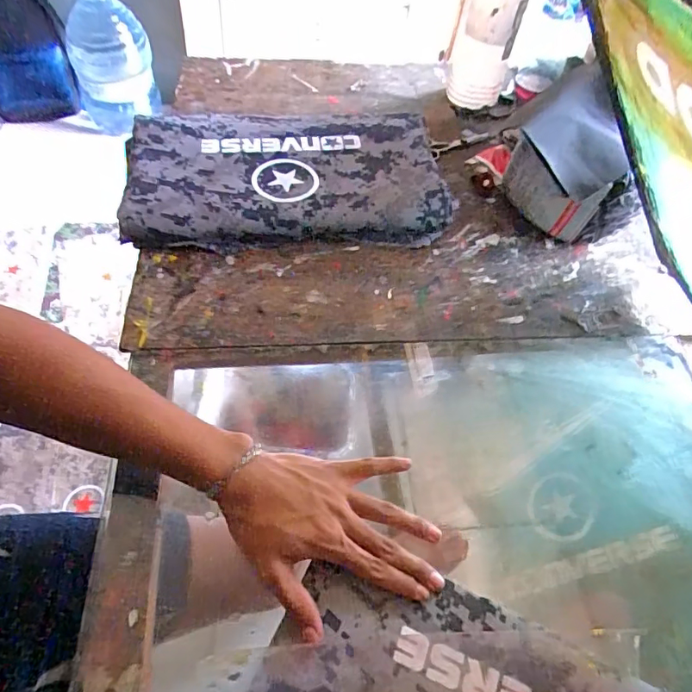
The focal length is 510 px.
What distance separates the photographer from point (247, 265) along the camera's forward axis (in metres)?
0.566

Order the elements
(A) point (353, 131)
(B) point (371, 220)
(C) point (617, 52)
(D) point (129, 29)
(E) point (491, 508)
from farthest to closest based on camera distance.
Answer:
(D) point (129, 29), (E) point (491, 508), (A) point (353, 131), (B) point (371, 220), (C) point (617, 52)

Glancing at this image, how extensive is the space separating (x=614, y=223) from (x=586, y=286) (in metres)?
0.082

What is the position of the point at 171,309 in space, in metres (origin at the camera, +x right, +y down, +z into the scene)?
(-0.180, -0.038, 0.520)

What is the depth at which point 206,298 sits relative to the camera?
534 mm

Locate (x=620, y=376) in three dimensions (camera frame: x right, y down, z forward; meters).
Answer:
(0.279, 0.030, 0.528)

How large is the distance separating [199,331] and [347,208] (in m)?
0.217

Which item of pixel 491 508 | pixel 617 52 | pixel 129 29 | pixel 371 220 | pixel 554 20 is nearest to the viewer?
pixel 617 52

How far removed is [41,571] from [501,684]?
14.63 inches

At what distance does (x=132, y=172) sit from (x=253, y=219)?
0.524 feet

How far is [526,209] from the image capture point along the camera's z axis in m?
0.635

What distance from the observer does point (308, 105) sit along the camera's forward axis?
2.561ft

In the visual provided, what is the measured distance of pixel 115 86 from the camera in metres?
1.536

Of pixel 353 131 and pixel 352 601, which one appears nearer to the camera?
pixel 352 601

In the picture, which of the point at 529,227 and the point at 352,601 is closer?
the point at 352,601

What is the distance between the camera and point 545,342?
1.789ft

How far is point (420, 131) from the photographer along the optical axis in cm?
65.7

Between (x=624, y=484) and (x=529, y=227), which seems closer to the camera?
(x=624, y=484)

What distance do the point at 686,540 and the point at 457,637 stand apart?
0.218m

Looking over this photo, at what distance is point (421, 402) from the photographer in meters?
1.151

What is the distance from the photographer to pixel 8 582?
0.417 metres

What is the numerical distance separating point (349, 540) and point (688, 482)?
0.311 metres

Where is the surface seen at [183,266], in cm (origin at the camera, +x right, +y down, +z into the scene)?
(-18.0, -8.8, 55.8)
